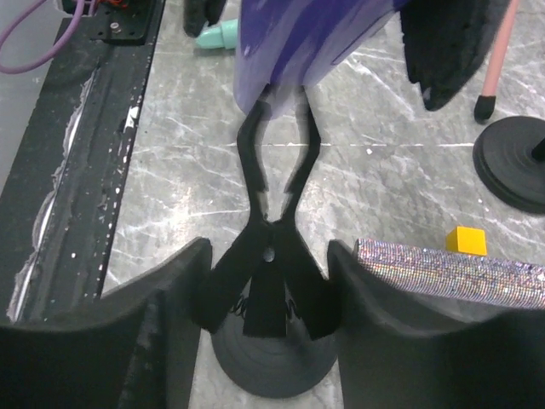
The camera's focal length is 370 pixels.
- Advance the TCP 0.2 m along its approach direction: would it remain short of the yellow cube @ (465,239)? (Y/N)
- N
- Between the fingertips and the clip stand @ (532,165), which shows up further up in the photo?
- the clip stand @ (532,165)
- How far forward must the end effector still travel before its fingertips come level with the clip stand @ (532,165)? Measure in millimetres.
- about 188 mm
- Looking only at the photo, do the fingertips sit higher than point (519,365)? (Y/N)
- Y
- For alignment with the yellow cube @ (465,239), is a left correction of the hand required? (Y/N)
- N
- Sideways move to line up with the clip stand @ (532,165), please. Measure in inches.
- right by 10.2 in
